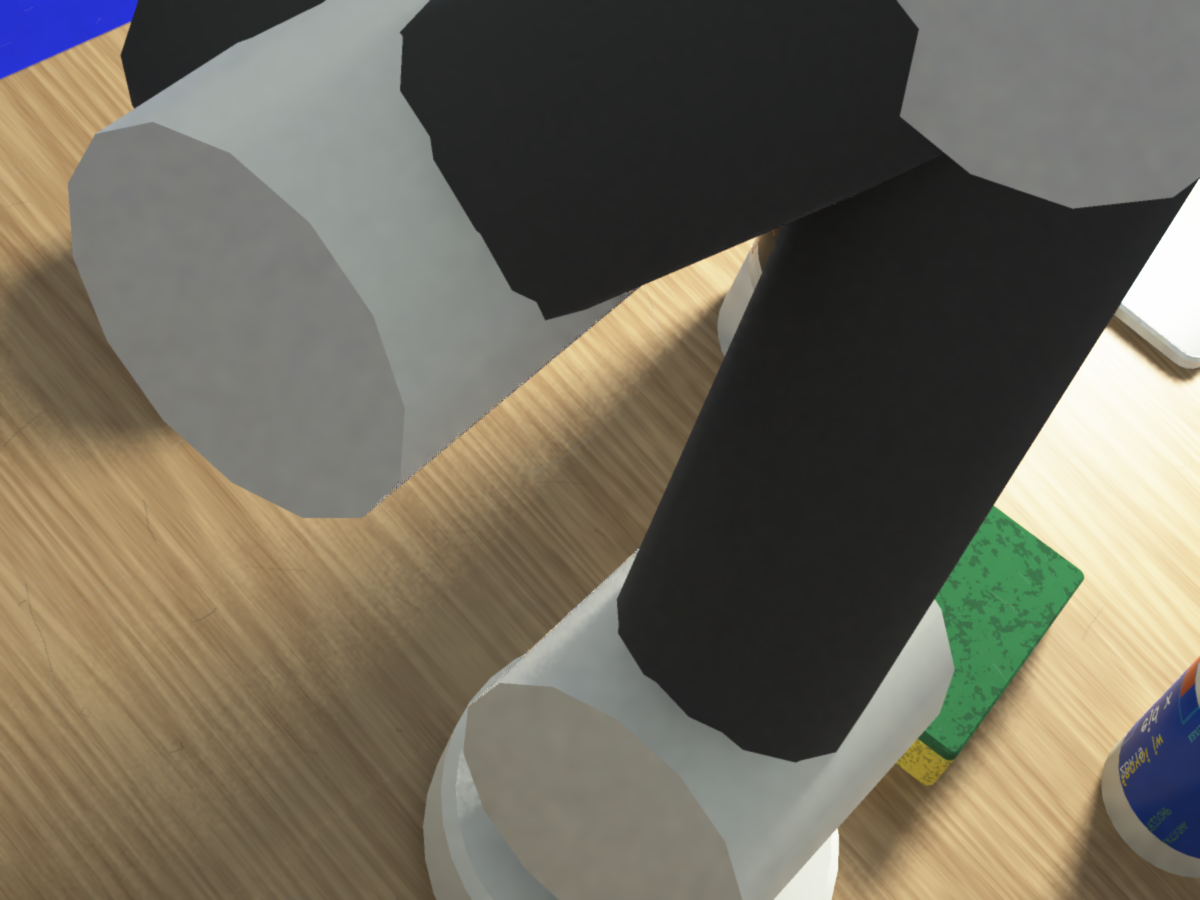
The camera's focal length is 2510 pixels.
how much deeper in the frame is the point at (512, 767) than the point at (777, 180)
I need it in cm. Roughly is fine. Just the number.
23
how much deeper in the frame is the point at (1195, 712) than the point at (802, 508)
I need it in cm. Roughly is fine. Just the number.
24
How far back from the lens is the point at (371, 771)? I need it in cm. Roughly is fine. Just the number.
85
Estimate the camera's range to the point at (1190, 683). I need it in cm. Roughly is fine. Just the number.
87
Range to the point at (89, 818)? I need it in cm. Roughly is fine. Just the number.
81
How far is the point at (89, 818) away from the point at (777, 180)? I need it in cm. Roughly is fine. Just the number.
39
